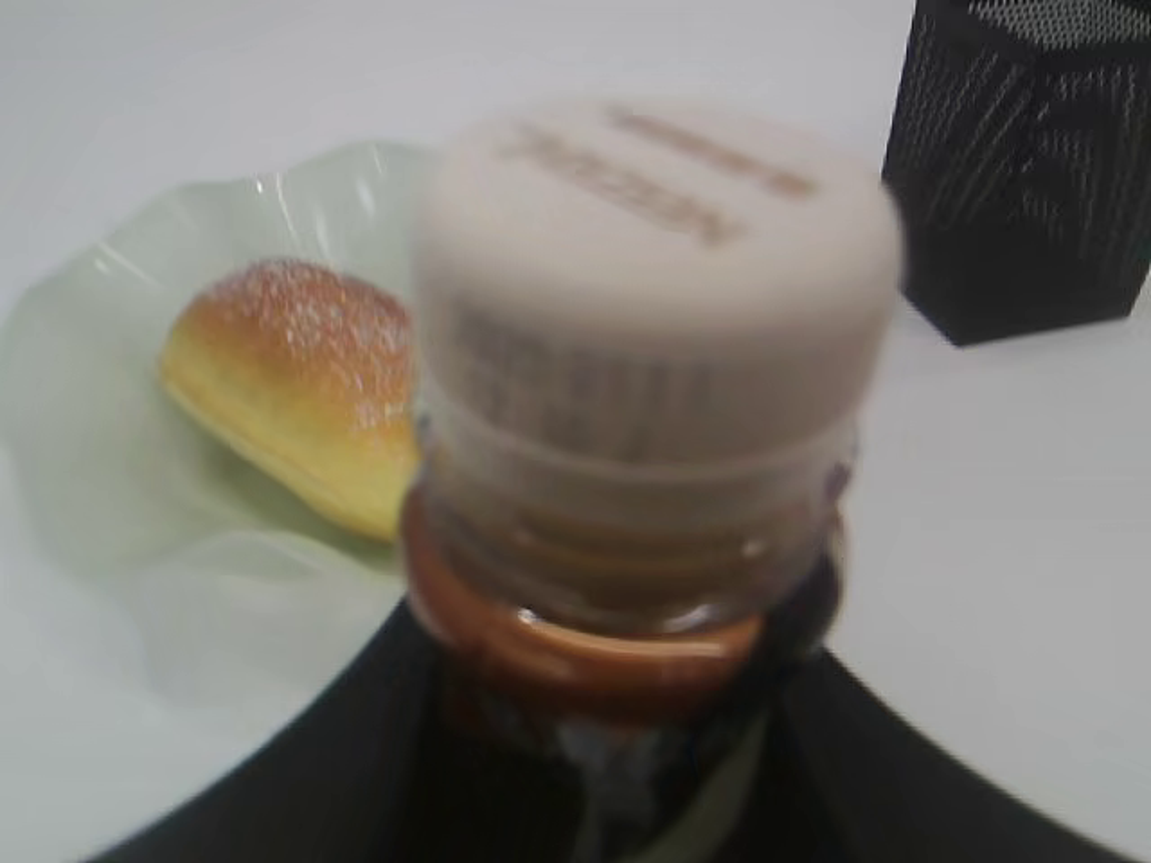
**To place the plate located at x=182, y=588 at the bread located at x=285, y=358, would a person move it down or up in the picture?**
Up

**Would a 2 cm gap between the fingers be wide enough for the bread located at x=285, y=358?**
No

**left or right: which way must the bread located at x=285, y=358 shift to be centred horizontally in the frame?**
Right

